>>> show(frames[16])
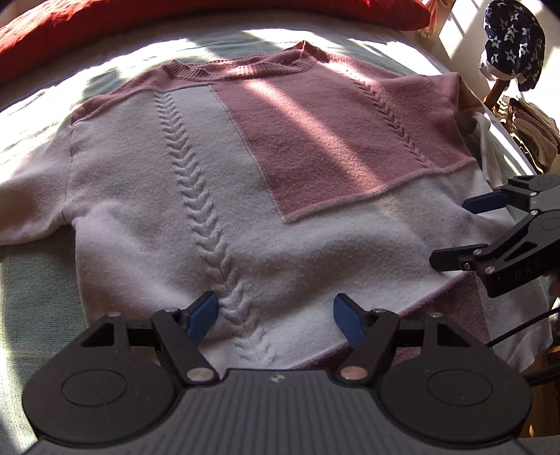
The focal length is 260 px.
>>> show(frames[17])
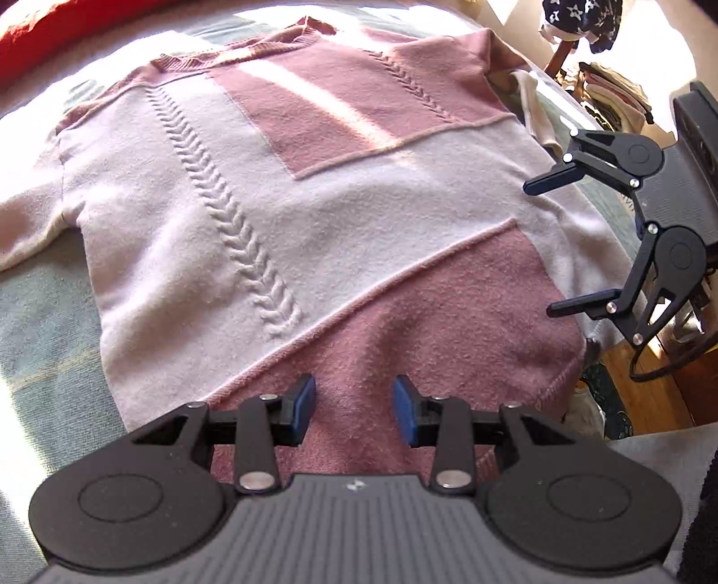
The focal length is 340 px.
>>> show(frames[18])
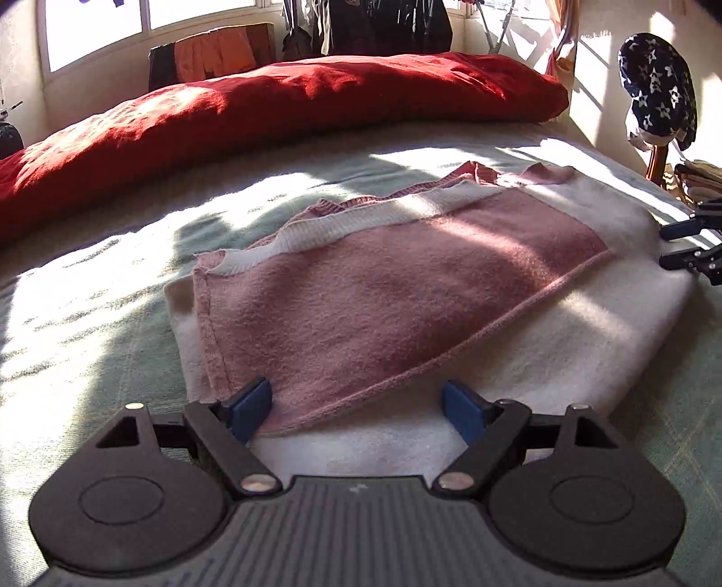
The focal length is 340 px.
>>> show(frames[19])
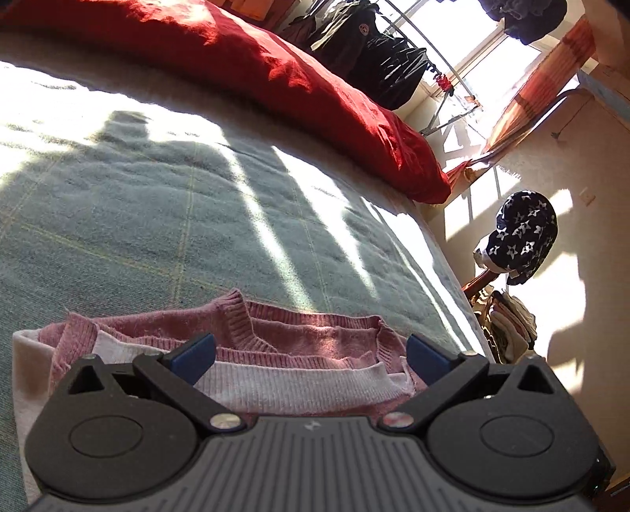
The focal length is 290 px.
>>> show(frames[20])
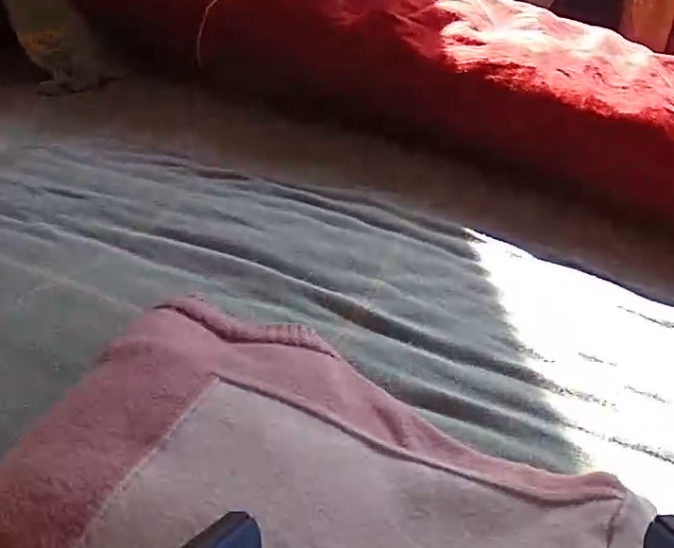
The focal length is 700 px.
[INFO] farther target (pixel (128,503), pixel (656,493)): pixel (656,493)
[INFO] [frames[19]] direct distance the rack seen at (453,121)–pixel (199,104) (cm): 223.9
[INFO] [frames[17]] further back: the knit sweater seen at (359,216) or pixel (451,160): pixel (451,160)
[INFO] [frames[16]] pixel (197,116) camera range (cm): 22.2
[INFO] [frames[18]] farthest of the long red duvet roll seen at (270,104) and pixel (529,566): long red duvet roll seen at (270,104)
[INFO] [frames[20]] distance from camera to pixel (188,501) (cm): 20.5
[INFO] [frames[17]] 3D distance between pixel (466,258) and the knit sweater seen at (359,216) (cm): 7.7
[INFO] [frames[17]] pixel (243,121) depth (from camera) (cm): 22.8
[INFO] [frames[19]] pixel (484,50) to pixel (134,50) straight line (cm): 305.4
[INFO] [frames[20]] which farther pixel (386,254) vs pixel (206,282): pixel (386,254)
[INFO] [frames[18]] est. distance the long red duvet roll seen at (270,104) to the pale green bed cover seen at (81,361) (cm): 47.5
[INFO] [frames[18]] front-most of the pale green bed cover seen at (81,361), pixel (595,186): pale green bed cover seen at (81,361)
